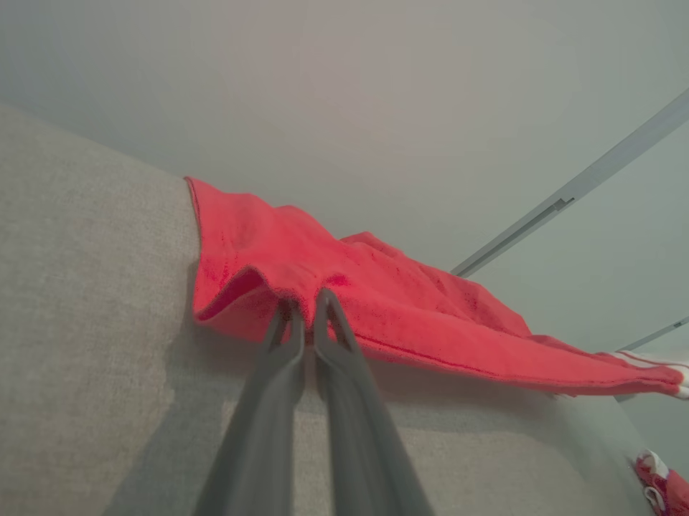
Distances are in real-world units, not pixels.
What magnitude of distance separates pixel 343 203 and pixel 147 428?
448mm

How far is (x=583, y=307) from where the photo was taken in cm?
100.3

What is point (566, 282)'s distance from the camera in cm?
89.1

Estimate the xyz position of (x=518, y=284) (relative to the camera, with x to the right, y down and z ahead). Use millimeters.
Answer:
(392, 59, 845)

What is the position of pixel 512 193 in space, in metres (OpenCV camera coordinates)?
(0.279, -0.108, 0.619)

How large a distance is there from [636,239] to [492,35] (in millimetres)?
651

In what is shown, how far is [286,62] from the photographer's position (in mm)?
374

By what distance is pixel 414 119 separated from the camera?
46.6cm

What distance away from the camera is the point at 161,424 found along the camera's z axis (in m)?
0.13

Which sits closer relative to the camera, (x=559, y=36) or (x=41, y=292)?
(x=41, y=292)

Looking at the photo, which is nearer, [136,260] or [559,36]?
[136,260]

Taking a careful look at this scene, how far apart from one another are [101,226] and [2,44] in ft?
0.99

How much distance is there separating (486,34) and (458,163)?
17.6 cm

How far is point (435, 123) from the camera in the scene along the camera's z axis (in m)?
0.48

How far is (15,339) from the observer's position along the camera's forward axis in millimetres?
117

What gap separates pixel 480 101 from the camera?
18.50 inches

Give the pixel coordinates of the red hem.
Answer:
(235, 287)

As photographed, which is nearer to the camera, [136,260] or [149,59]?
[136,260]
